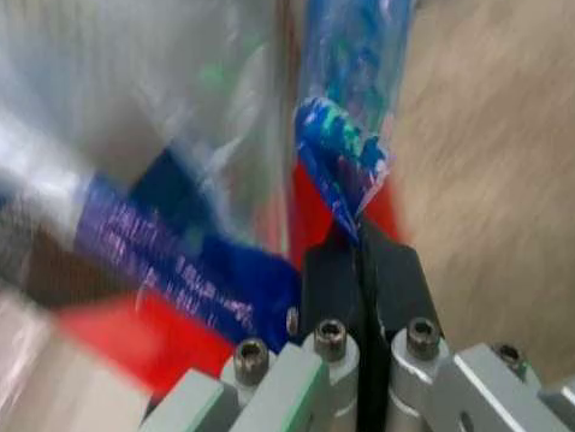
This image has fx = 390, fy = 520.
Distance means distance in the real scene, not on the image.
> How far is point column 421, row 67 from point column 64, row 360? Tell me briefly.
Just about 52.9 cm.
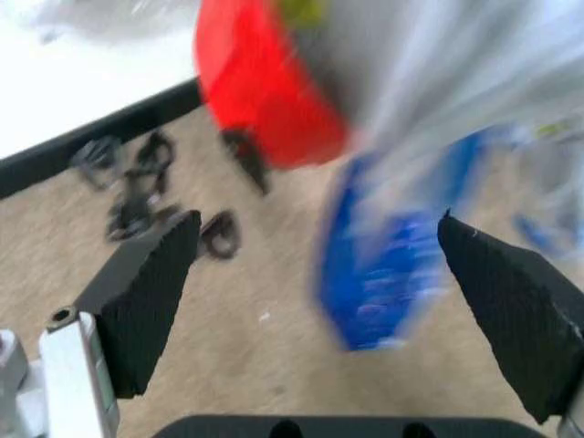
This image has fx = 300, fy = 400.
> How far is point column 218, row 346 from point column 289, row 356? Tell me briefly.
Just about 10.9 cm.
